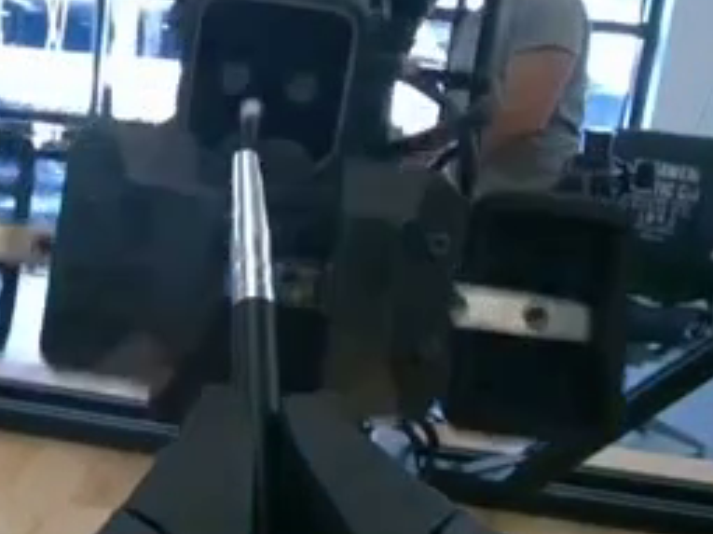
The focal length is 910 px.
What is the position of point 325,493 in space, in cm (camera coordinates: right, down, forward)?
(-0.3, 2.0, 8.0)

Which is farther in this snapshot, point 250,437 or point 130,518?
point 250,437

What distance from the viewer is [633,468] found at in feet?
2.60

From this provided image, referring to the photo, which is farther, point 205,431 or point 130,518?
point 205,431

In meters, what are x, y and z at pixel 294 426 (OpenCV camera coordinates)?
(-0.007, 0.017, 0.096)

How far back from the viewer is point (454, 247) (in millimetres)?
233

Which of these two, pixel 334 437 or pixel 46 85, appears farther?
pixel 46 85

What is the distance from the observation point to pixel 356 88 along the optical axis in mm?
240

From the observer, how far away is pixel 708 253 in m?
3.33

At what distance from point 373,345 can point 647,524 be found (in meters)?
0.57

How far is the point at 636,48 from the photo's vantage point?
405.8cm

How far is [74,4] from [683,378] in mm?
3858

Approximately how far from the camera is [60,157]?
0.666 ft

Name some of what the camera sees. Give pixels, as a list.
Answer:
- slim brush (244, 275)

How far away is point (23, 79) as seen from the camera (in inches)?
158.36

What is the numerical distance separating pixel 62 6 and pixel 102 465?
377.4 centimetres

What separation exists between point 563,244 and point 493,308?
0.02m

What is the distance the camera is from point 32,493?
1.986ft
